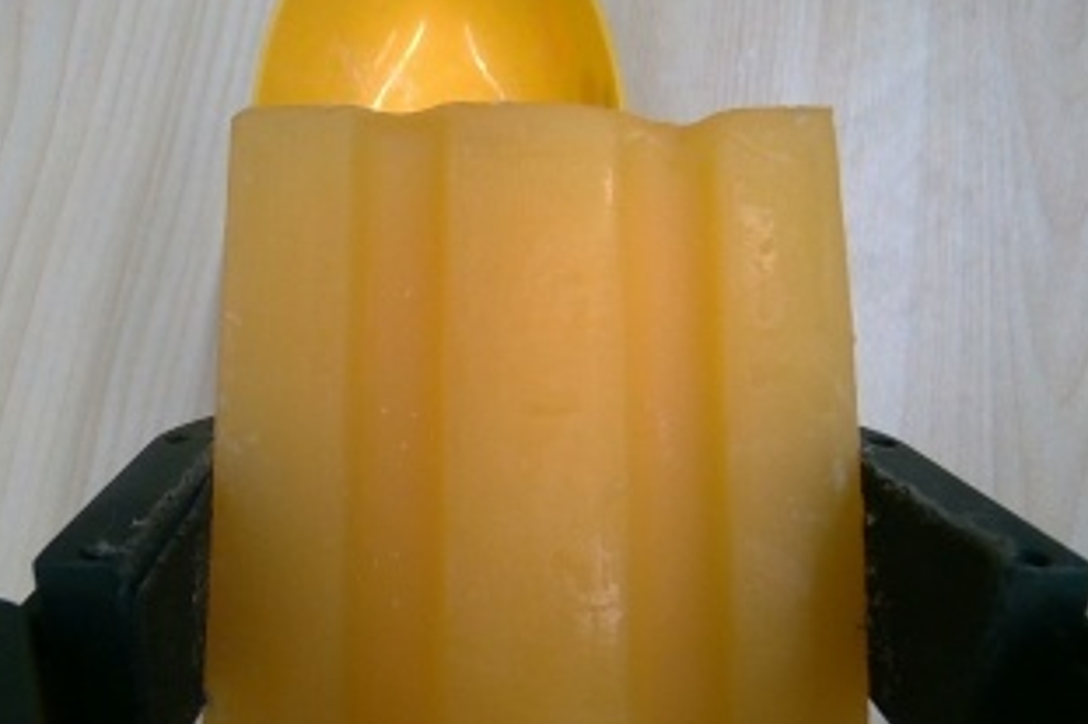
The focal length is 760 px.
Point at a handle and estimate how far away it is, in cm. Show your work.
Position in the image: (533, 480)
Edge pixels: (215, 412), (855, 412)
Apparent size = 855 − 215 = 640 px
Physical size ≈ 6.7 cm
Distance from the camera = focal length × physical size / apparent size = 760 × 6.7 / 640 = 8.0 cm
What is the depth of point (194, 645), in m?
0.078
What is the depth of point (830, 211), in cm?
8.0
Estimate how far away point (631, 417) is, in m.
0.077
